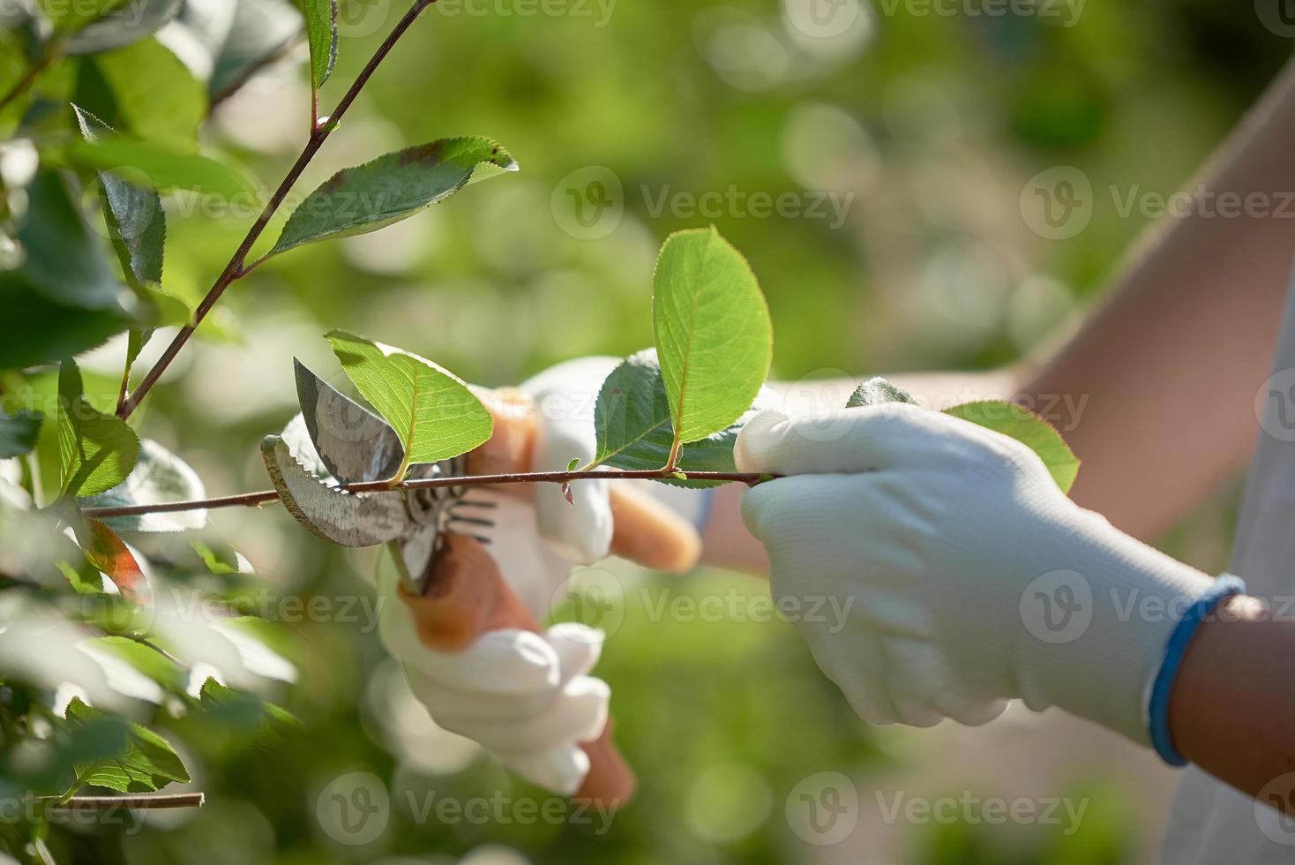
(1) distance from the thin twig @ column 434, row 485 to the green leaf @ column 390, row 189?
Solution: Around 9 cm.
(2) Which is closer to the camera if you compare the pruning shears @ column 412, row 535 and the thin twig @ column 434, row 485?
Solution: The thin twig.
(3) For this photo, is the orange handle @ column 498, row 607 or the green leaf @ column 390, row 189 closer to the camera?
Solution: The green leaf.
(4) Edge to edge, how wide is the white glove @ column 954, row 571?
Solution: Around 10 cm.
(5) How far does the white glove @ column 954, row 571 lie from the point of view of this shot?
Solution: Around 56 cm.
